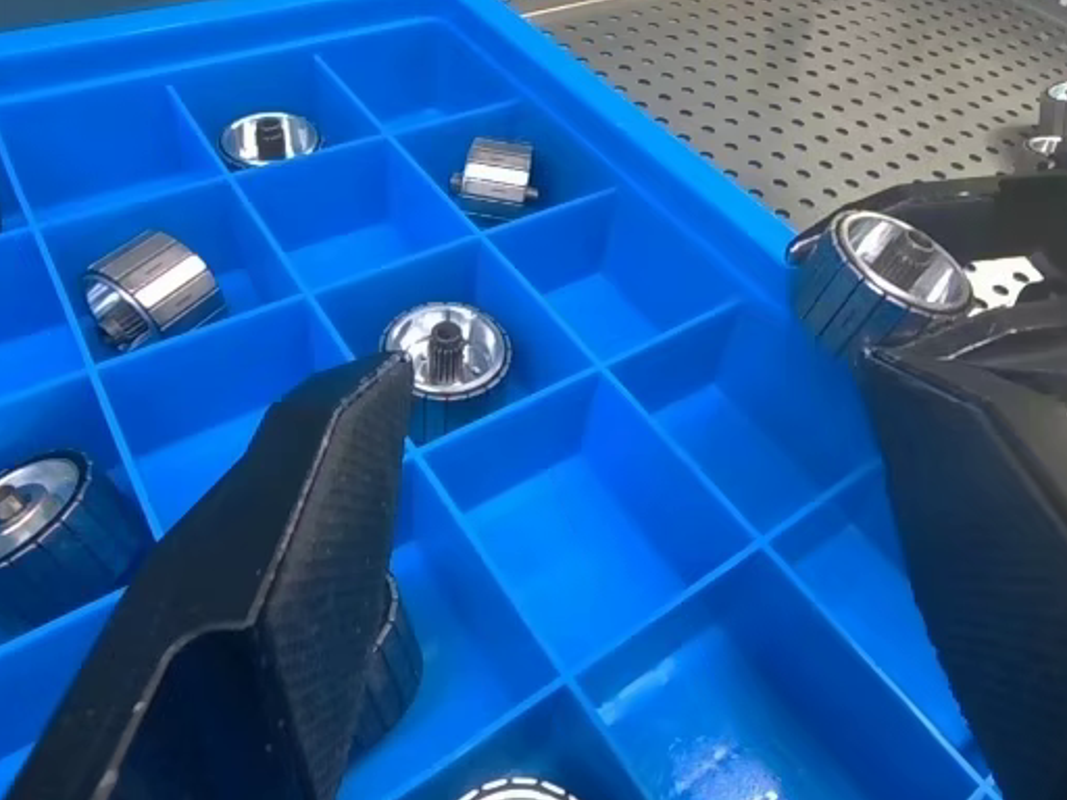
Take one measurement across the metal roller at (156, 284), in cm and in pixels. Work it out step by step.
Actual span ≈ 3.1 cm
Endpoints: (92, 312), (204, 265)
Apparent span = √((204 − 92)² + (312 − 265)²) = 121 px
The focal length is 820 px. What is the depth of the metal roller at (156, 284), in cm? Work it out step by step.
Distance = focal length × actual span / apparent span = 820 × 3.1 / 121 = 21.0 cm
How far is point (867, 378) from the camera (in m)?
0.103
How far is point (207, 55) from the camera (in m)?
0.259
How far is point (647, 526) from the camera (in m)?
0.205
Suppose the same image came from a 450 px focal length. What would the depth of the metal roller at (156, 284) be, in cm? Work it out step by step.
Distance = focal length × actual span / apparent span = 450 × 3.1 / 121 = 11.5 cm
